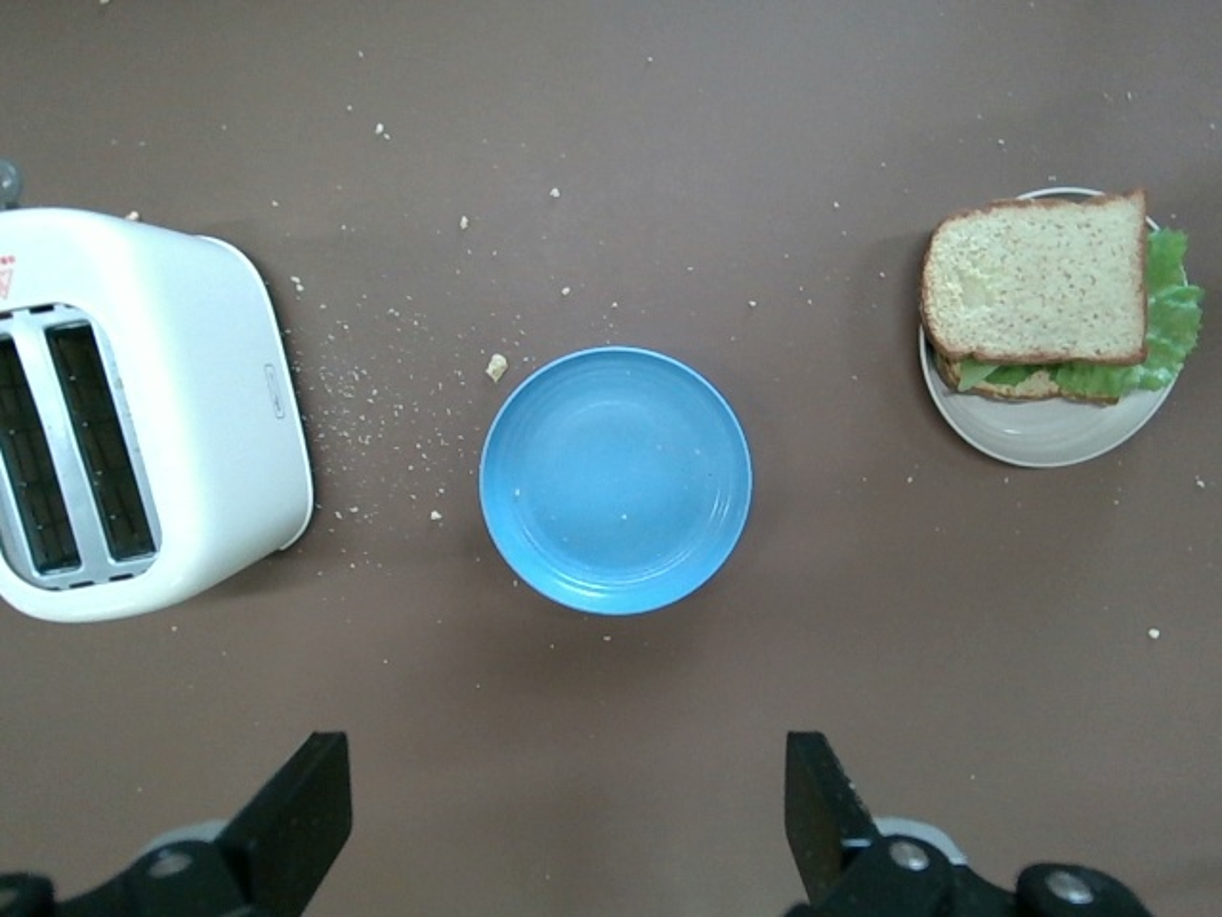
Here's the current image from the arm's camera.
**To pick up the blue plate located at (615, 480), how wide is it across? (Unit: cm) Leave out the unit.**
19.9

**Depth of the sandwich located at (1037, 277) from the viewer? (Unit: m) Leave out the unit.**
0.495

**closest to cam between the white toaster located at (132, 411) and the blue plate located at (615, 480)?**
white toaster

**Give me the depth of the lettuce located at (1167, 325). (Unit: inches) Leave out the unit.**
20.3

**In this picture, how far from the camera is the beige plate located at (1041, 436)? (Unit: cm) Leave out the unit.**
55.8

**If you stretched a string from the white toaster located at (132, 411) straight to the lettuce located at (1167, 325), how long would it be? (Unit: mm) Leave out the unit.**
659

